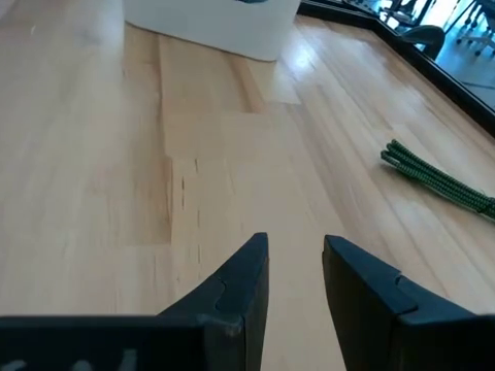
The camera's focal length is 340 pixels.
the white bin at (236, 26) alignment move from the gripper axis = 4.4 cm left, 9.2 cm up.
remaining TCP advance to the white bin at (236, 26) = 28.9 cm.
